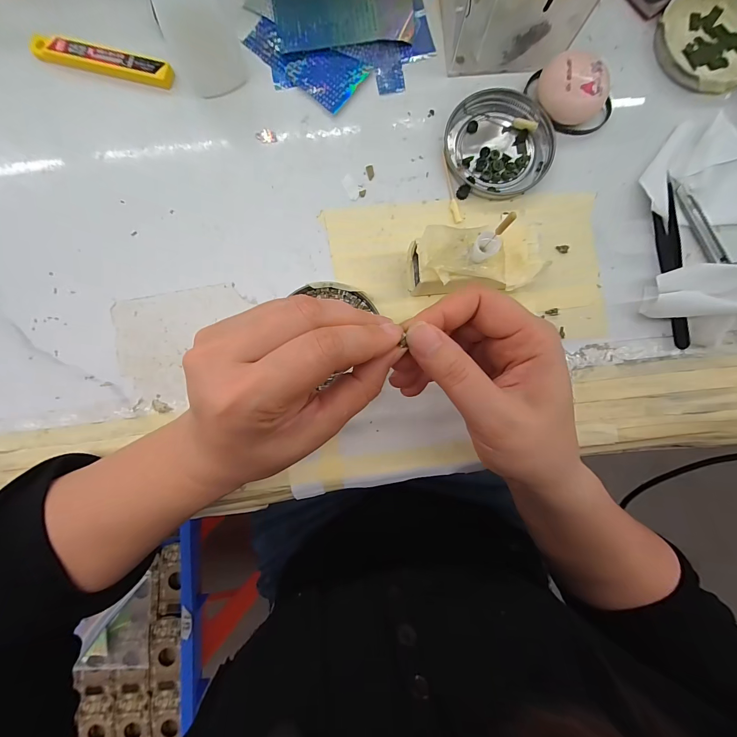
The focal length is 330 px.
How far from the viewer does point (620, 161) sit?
0.249 metres

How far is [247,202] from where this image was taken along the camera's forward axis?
248 millimetres

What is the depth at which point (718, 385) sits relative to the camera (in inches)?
9.31

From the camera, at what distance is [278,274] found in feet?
0.804

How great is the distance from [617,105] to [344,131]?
0.682 ft

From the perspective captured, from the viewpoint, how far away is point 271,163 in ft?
0.818

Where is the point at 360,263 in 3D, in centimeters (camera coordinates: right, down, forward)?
(-0.6, -7.8, 24.5)

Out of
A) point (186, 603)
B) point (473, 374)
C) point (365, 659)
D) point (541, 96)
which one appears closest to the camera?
point (473, 374)

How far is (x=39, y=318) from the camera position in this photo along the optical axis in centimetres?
24.2

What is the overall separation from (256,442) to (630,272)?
28.3cm

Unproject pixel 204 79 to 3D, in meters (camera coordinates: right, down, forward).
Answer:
(-0.119, -0.209, 0.240)

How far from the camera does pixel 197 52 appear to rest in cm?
22.4

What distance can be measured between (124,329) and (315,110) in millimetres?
217

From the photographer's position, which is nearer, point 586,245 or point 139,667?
point 586,245

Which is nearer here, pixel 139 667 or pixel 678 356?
pixel 678 356

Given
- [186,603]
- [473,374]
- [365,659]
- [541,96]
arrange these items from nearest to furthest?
[473,374]
[365,659]
[541,96]
[186,603]

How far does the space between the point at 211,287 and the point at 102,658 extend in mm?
606

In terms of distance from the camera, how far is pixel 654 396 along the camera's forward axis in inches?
9.40

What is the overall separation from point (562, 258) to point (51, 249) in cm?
37.6

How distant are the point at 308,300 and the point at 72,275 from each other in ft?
0.736

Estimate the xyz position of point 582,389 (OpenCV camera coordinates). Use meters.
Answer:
(0.155, 0.015, 0.240)

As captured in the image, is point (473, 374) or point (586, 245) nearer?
point (473, 374)

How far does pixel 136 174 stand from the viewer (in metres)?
0.247
